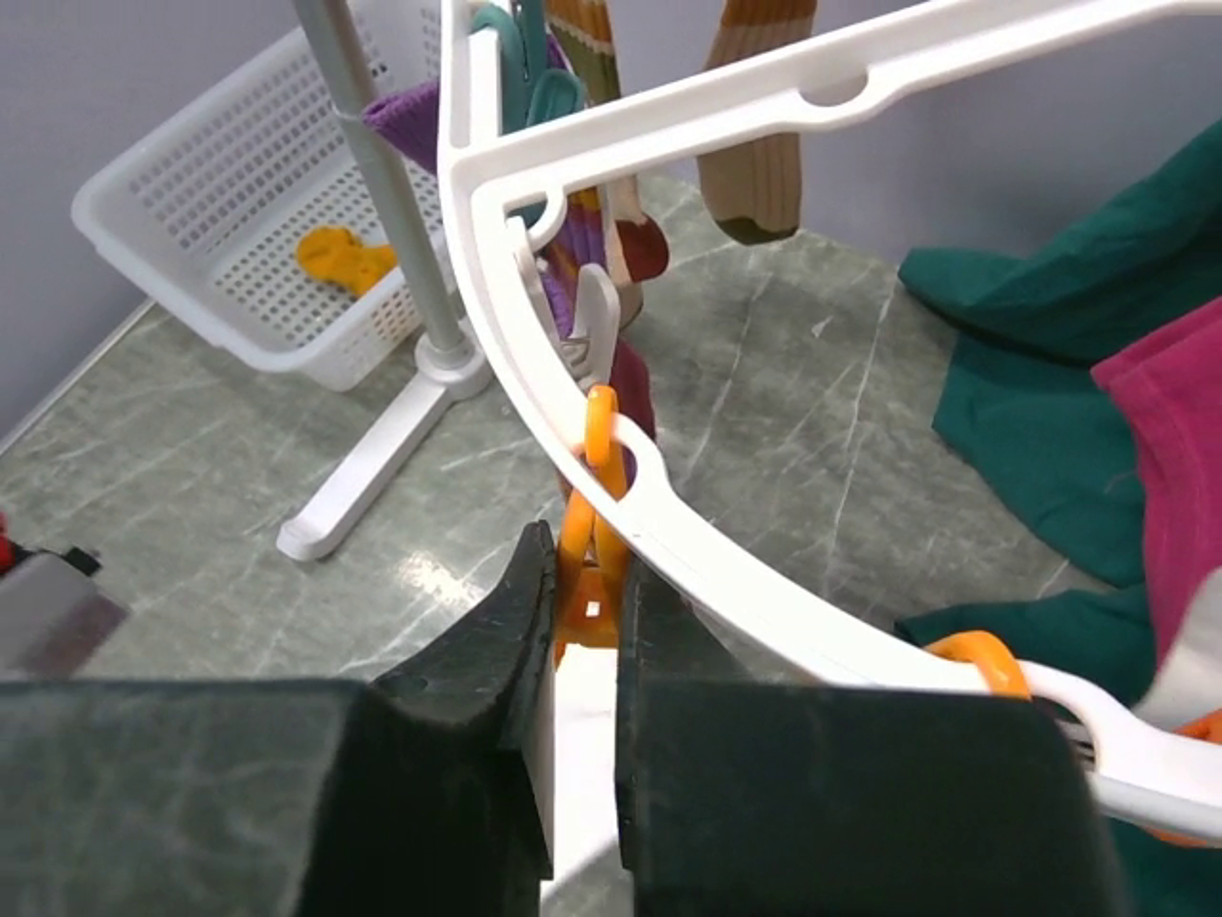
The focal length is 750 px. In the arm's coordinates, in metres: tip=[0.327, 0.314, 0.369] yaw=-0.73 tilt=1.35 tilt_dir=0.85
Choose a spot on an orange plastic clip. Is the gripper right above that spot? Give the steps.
Orange plastic clip: at (583, 543)
Spot straight below the gripper: (598, 547)
Gap right in the image ≈ -0.001 m
Gap up in the image ≈ -0.008 m
Image right, in the arm's axes = (cos(yaw), sin(yaw)) = (cos(-0.73), sin(-0.73)) = (0.745, -0.667)
Image up, in the arm's axes = (-sin(yaw), cos(yaw)) = (0.667, 0.745)
Move = gap right · image right + gap up · image up = -0.001 · (0.745, -0.667) + (-0.008) · (0.667, 0.745) = (-0.006, -0.005) m
New position = tip + move = (0.327, 0.314) + (-0.006, -0.005) = (0.321, 0.309) m
Length of the move = √((-0.006)² + (-0.005)²) = 0.008 m
Lined up (within 0.02 m)? 0.008 < 0.02, so yes
